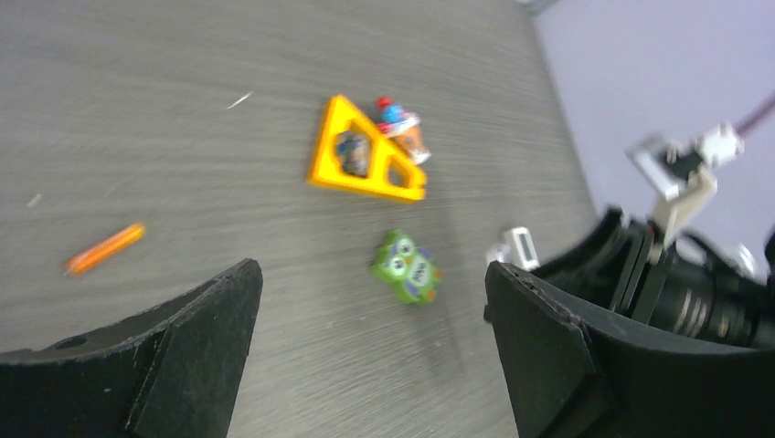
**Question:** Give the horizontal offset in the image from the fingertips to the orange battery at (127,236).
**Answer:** 159 mm to the left.

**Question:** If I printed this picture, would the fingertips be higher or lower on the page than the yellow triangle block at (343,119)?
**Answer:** Lower.

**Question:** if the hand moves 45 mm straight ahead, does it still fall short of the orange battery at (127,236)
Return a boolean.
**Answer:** True

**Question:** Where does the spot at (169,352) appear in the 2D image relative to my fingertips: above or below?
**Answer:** Below.

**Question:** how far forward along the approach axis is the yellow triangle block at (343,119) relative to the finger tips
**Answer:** About 239 mm.

